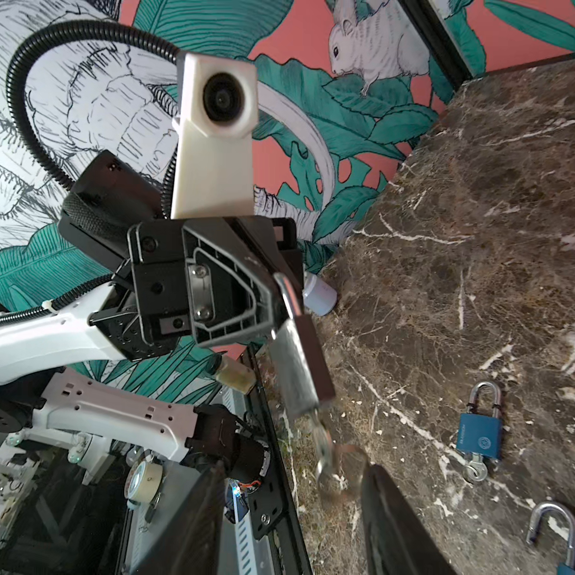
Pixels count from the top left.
Q1. For someone standing behind the camera and facing the same way, is the blue padlock at (x=480, y=428) to their left or right of the grey padlock at (x=304, y=378)?
A1. Right

Q2. If the wrist camera were rolled a half turn about its viewing axis before the shot, which side of the blue padlock at (x=480, y=428) would the grey padlock at (x=304, y=378) appear on, left or right?
A2. Right

Q3. Would the grey padlock at (x=304, y=378) take up more of the picture if it were relocated to the blue padlock at (x=480, y=428)'s position?
A3. No

